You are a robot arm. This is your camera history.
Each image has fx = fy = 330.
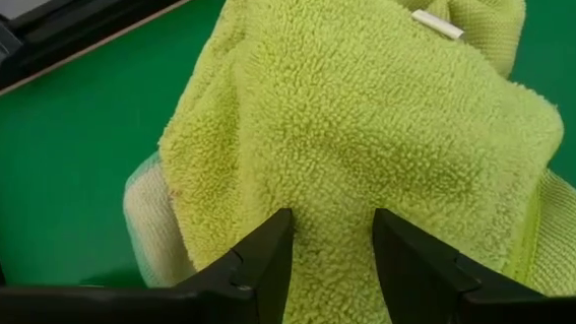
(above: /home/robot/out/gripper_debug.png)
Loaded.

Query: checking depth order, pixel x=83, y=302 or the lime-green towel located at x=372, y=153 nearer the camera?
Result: Pixel x=83, y=302
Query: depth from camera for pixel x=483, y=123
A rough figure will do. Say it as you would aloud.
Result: Eleven centimetres
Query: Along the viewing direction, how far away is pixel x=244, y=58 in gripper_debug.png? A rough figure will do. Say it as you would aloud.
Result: Thirteen centimetres
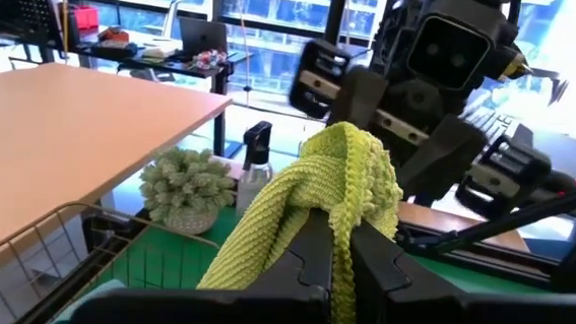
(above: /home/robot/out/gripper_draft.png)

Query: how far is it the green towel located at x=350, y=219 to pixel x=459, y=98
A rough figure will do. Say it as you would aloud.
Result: Seventeen centimetres
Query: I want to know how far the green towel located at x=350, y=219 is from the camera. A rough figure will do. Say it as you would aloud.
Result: Nine centimetres
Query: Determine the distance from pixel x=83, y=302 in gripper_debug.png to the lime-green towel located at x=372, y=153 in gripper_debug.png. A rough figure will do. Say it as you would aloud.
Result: Nine centimetres
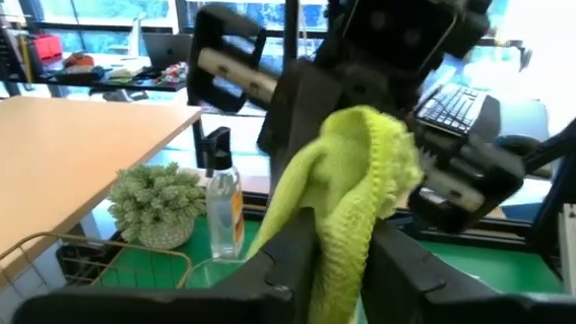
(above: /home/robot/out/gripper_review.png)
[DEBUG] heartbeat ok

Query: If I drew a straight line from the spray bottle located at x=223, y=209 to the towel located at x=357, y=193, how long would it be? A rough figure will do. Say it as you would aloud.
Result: Forty-one centimetres
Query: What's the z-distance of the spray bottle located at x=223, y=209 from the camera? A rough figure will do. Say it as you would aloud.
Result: Forty-eight centimetres
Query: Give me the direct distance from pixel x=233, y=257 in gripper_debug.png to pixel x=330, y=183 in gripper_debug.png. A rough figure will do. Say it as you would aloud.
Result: Five centimetres
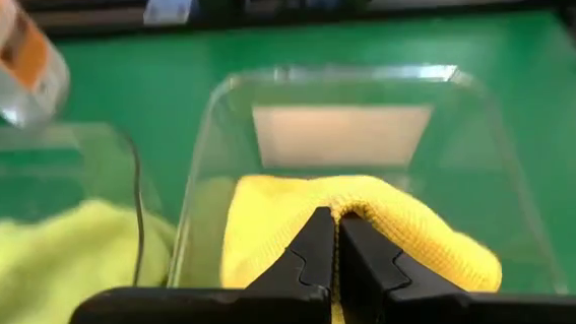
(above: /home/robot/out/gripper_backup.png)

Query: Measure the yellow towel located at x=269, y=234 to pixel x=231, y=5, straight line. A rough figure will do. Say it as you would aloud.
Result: Thirty-one centimetres
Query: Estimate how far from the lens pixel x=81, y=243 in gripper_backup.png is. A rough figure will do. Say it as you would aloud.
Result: Eighteen centimetres
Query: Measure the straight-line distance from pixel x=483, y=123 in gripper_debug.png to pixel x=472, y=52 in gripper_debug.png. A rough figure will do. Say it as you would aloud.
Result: Three centimetres
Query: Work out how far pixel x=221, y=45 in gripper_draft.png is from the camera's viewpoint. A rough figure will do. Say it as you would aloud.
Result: Two hundred nine centimetres
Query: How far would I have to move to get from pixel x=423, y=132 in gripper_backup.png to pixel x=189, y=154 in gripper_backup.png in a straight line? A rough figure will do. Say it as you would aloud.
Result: Nineteen centimetres
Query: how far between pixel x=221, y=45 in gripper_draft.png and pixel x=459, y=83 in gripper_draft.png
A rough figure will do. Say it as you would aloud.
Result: Two hundred seven centimetres
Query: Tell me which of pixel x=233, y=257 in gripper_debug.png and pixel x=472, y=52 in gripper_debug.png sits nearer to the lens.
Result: Pixel x=233, y=257 in gripper_debug.png
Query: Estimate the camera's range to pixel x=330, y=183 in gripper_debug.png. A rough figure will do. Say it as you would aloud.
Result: Eleven centimetres
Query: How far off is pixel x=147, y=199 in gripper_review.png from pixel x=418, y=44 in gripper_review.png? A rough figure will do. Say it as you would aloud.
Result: Forty-five centimetres
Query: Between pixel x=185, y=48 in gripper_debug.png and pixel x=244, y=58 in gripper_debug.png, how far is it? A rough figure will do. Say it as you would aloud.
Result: Seven centimetres
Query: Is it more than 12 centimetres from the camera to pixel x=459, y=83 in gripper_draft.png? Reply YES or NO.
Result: YES
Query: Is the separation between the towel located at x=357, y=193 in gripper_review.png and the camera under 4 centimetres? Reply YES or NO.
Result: NO
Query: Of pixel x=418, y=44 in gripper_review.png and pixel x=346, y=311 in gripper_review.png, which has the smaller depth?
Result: Pixel x=346, y=311 in gripper_review.png
